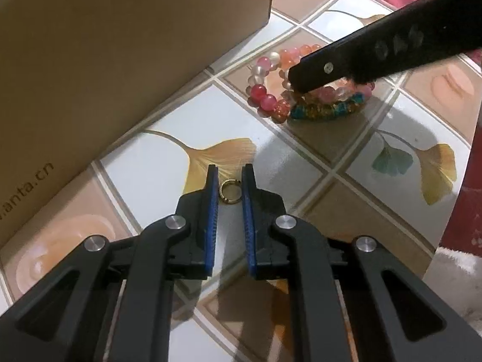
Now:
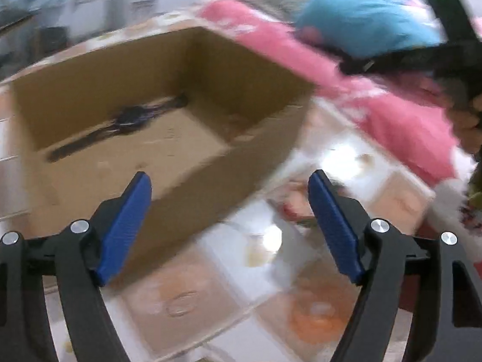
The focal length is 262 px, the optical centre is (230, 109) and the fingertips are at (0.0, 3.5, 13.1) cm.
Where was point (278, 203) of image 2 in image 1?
[239, 82]
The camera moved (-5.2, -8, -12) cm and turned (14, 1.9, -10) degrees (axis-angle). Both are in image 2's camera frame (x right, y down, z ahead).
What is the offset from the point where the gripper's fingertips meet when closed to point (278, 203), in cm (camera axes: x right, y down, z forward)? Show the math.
In image 1: (239, 82)
Lens distortion: too large to triangulate
Depth ≈ 28.8 cm
Right of the camera ≈ 5.5 cm
Down from the camera ≈ 11.0 cm
From the fingertips = (right, down, depth) - fingertips = (5.5, 11.0, 28.8) - (0.0, 3.5, 13.1) = (5.5, 7.5, 15.7) cm
Between the fingers? no
